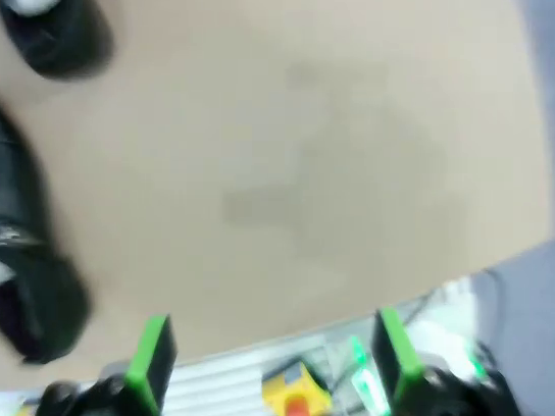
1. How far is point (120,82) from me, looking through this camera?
11.6 in
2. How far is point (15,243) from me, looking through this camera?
9.9 in
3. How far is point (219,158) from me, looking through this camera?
12.5 in
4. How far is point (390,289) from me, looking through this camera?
14.1 in
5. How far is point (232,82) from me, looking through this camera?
11.9 in
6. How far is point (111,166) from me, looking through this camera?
12.3 in
